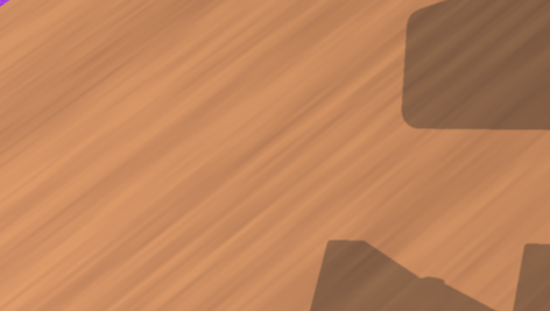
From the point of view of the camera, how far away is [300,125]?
0.542 feet

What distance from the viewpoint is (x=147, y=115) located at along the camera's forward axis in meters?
0.17

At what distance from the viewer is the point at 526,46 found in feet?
0.57

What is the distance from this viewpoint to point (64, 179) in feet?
0.52

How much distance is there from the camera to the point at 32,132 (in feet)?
0.54

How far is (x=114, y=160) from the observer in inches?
6.31

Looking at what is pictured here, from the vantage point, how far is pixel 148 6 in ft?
0.59

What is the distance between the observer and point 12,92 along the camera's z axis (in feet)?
0.55
